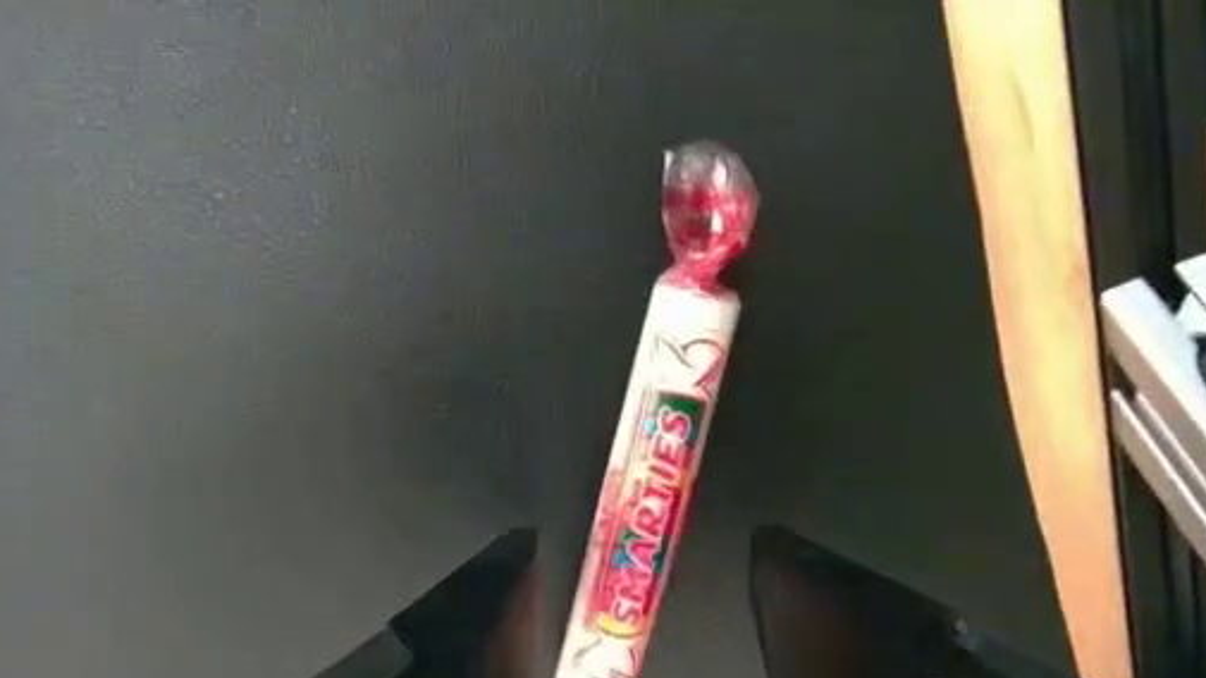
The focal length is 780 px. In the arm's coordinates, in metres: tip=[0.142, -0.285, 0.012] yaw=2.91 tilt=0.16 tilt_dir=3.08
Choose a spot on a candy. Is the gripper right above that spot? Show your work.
Candy: pixel (705, 180)
Going straight down, the gripper lands at: (630, 547)
Gap right in the picture ≈ 0.011 m
Gap up in the picture ≈ 0.053 m
Picture right, in the arm's axes = (cos(yaw), sin(yaw)) = (cos(2.91), sin(2.91)) = (-0.973, 0.230)
Picture up, in the arm's axes = (-sin(yaw), cos(yaw)) = (-0.230, -0.973)
Move = gap right × picture right + gap up × picture up = 0.011 × (-0.973, 0.230) + 0.053 × (-0.230, -0.973) = (-0.023, -0.049) m
New position = tip + move = (0.142, -0.285) + (-0.023, -0.049) = (0.119, -0.334) m
Distance to move = √((-0.023)² + (-0.049)²) = 0.054 m
Lined up (within 0.02 m)? 0.054 ≥ 0.02, so no
